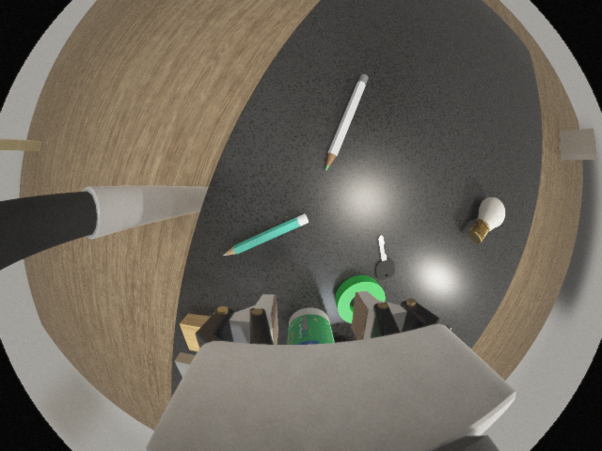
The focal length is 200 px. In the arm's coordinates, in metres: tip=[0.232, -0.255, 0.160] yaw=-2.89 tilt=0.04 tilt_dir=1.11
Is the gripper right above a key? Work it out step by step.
Key: at (384, 263)
Spot straight below the gripper: (306, 247)
Offset right in the picture ~ 0.097 m
Offset up in the picture ~ -0.023 m
Picture right, in the arm's axes = (cos(yaw), sin(yaw)) = (cos(-2.89), sin(-2.89)) = (-0.969, -0.249)
Picture up, in the arm's axes = (-sin(yaw), cos(yaw)) = (0.249, -0.969)
Move = offset right * picture right + offset up * picture up = 0.097 * (-0.969, -0.249) + (-0.023) * (0.249, -0.969) = (-0.100, -0.002) m
New position = tip + move = (0.232, -0.255) + (-0.100, -0.002) = (0.132, -0.257) m
Distance to move = sqrt((-0.100)**2 + (-0.002)**2) = 0.100 m
Lined up (within 0.02 m)? 0.100 >= 0.02, so no
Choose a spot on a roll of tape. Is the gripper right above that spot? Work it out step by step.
Roll of tape: at (349, 290)
Spot straight below the gripper: (306, 247)
Offset right in the picture ~ 0.049 m
Offset up in the picture ~ -0.049 m
Picture right, in the arm's axes = (cos(yaw), sin(yaw)) = (cos(-2.89), sin(-2.89)) = (-0.969, -0.249)
Picture up, in the arm's axes = (-sin(yaw), cos(yaw)) = (0.249, -0.969)
Move = offset right * picture right + offset up * picture up = 0.049 * (-0.969, -0.249) + (-0.049) * (0.249, -0.969) = (-0.060, 0.035) m
New position = tip + move = (0.232, -0.255) + (-0.060, 0.035) = (0.172, -0.220) m
Distance to move = sqrt((-0.060)**2 + 0.035**2) = 0.069 m
Lined up (within 0.02 m)? 0.069 >= 0.02, so no
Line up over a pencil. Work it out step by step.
Pencil: at (268, 235)
Spot straight below the gripper: (306, 247)
Offset right in the picture ~ -0.041 m
Offset up in the picture ~ 0.016 m
Picture right, in the arm's axes = (cos(yaw), sin(yaw)) = (cos(-2.89), sin(-2.89)) = (-0.969, -0.249)
Picture up, in the arm's axes = (-sin(yaw), cos(yaw)) = (0.249, -0.969)
Move = offset right * picture right + offset up * picture up = -0.041 * (-0.969, -0.249) + 0.016 * (0.249, -0.969) = (0.044, -0.005) m
New position = tip + move = (0.232, -0.255) + (0.044, -0.005) = (0.276, -0.260) m
Distance to move = sqrt(0.044**2 + (-0.005)**2) = 0.044 m
Lined up already (within 0.02 m)? 0.044 >= 0.02, so no
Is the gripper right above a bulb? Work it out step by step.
Bulb: at (487, 219)
Spot straight below the gripper: (306, 247)
Offset right in the picture ~ 0.254 m
Offset up in the picture ~ 0.038 m
Picture right, in the arm's axes = (cos(yaw), sin(yaw)) = (cos(-2.89), sin(-2.89)) = (-0.969, -0.249)
Picture up, in the arm's axes = (-sin(yaw), cos(yaw)) = (0.249, -0.969)
Move = offset right * picture right + offset up * picture up = 0.254 * (-0.969, -0.249) + 0.038 * (0.249, -0.969) = (-0.237, -0.100) m
New position = tip + move = (0.232, -0.255) + (-0.237, -0.100) = (-0.005, -0.355) m
Distance to move = sqrt((-0.237)**2 + (-0.100)**2) = 0.257 m
Lined up (within 0.02 m)? 0.257 >= 0.02, so no
